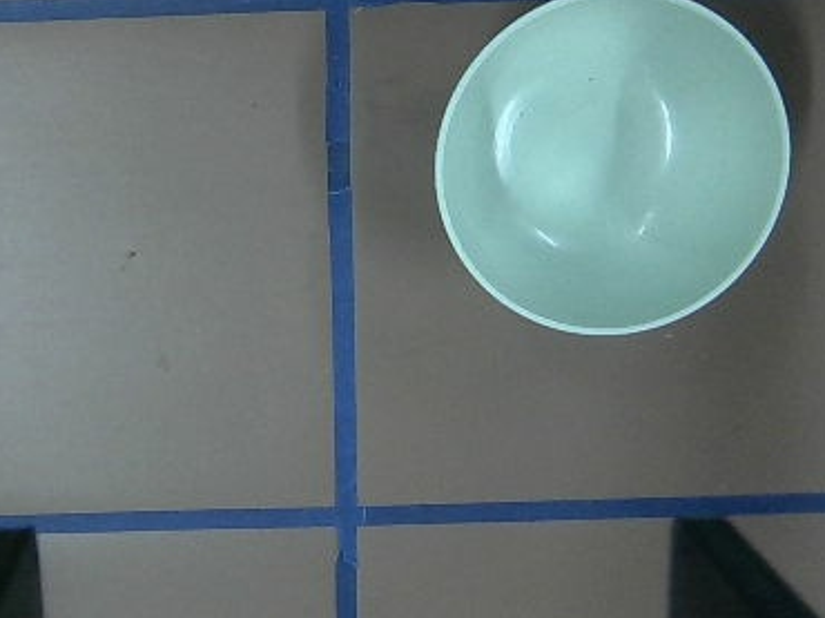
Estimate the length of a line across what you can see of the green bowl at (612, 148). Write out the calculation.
Actual size ≈ 13.3 cm
Edges: (435, 160), (788, 160)
Apparent size = 788 - 435 = 353 px
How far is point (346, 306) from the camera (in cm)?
46.5
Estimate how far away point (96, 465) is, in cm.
48.0
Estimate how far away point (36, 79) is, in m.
0.448
